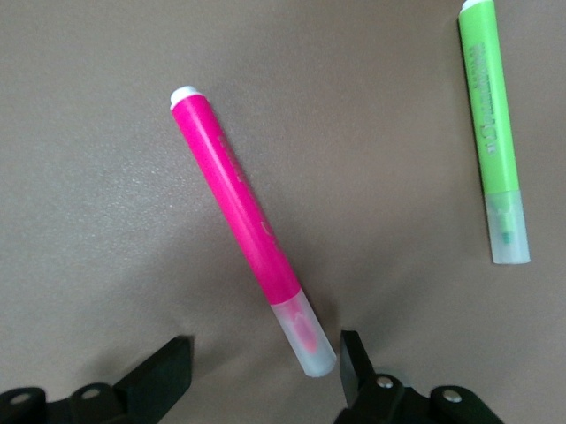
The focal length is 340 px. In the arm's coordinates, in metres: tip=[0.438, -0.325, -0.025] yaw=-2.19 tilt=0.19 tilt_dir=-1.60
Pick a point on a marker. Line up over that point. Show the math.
Marker: pixel (240, 222)
Going straight down, the gripper lands at: (264, 345)
Gap right in the image ~ -0.011 m
Gap up in the image ~ 0.060 m
Image right, in the arm's axes = (cos(yaw), sin(yaw)) = (cos(-2.19), sin(-2.19)) = (-0.580, -0.814)
Image up, in the arm's axes = (-sin(yaw), cos(yaw)) = (0.814, -0.580)
Move = gap right * image right + gap up * image up = -0.011 * (-0.580, -0.814) + 0.060 * (0.814, -0.580) = (0.055, -0.026) m
New position = tip + move = (0.438, -0.325) + (0.055, -0.026) = (0.493, -0.351) m
Length of the move = sqrt(0.055**2 + (-0.026)**2) = 0.061 m
Lined up to begin with (within 0.02 m)? 0.061 >= 0.02, so no
